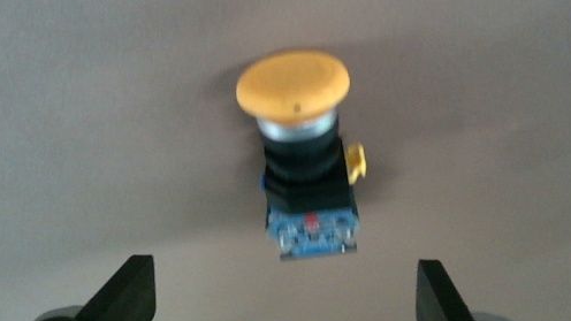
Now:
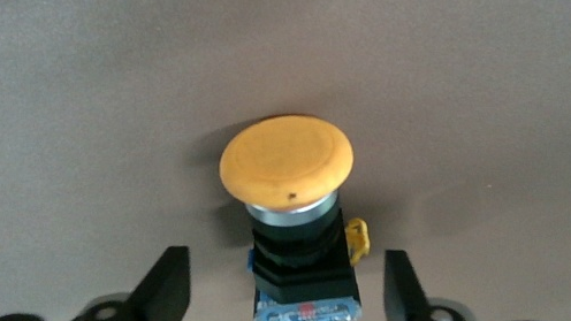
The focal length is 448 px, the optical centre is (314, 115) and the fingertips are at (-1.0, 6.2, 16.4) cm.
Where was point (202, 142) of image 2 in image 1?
[219, 76]
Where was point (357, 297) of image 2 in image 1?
[355, 211]
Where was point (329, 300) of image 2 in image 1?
[331, 212]
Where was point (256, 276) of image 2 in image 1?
[267, 193]
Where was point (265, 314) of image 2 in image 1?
[275, 227]
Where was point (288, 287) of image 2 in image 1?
[294, 199]
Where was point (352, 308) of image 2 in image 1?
[351, 223]
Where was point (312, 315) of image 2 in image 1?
[316, 227]
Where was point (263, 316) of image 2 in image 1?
[273, 230]
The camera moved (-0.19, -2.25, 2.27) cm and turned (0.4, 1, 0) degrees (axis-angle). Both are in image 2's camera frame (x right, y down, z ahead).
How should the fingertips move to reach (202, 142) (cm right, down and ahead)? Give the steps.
Match in image 1: (219, 76)
Lens distortion: small
Corrected for the turn = (219, 76) rotated by (-0.4, -1, 0) degrees = (211, 79)
Parallax in y = 79 - 142 = -63 px
Pixels from centre = 79 - 115 = -36 px
Depth = (focal length * move down - pixels from centre * move ahead) / parallax = (448 * (-2.25) - (-36) * 2.27) / (-63) = (-1008 - (-81.72)) / (-63) = -926.28 / (-63) = 14.7 cm
Right of the camera = (x - centre x) * depth / focal length = (202 - 314) * 14.7 / 448 = -3.7 cm
Down from the camera = (y - centre y) * depth / focal length = (142 - 115) * 14.7 / 448 = 0.9 cm
Offset = (right, down, depth) - fingertips = (-3.7, 0.9, 14.7) - (-1.0, 6.2, 16.4) = (-2.7, -5.3, -1.7) cm
If I closed now, would that point be between the fingertips? no
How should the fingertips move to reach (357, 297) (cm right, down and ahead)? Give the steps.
Match in image 1: (355, 211)
Lens distortion: small
Corrected for the turn = (355, 211) rotated by (-0.4, -1, 0) degrees = (347, 214)
Parallax in y = 214 - 297 = -83 px
Pixels from centre = 214 - 115 = 99 px
Depth = (focal length * move down - pixels from centre * move ahead) / parallax = (448 * (-2.25) - 99 * 2.27) / (-83) = (-1008 - 224.73) / (-83) = -1232.73 / (-83) = 14.9 cm
Right of the camera = (x - centre x) * depth / focal length = (357 - 314) * 14.9 / 448 = 1.4 cm
Down from the camera = (y - centre y) * depth / focal length = (297 - 115) * 14.9 / 448 = 6.1 cm
Offset = (right, down, depth) - fingertips = (1.4, 6.1, 14.9) - (-1.0, 6.2, 16.4) = (2.4, -0.1, -1.5) cm
If I closed now, would that point be between the fingertips? maybe
